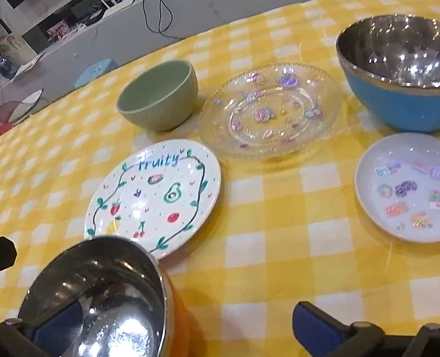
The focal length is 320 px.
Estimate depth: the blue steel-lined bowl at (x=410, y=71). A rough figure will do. 9 inches.
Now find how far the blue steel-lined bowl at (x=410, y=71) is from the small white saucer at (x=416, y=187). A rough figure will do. 4 inches.
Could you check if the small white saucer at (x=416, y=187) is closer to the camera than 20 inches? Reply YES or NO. YES.
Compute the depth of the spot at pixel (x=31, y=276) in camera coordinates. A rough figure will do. 12 inches.
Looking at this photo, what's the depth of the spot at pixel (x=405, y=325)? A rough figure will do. 6 inches.
